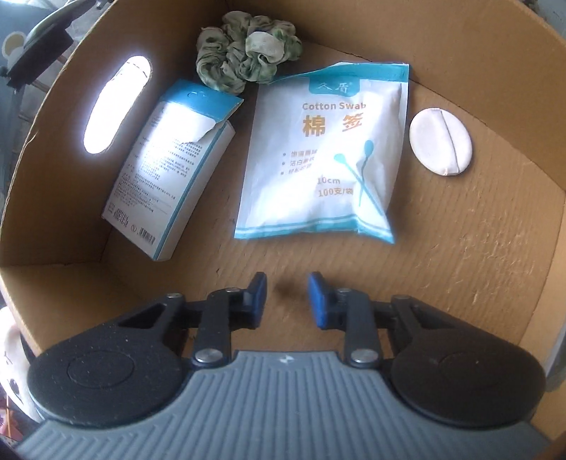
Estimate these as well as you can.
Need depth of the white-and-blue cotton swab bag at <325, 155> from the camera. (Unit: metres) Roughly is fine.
0.16

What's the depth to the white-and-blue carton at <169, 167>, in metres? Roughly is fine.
0.16

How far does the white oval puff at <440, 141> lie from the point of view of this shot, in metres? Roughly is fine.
0.15

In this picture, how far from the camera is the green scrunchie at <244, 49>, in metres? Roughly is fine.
0.16

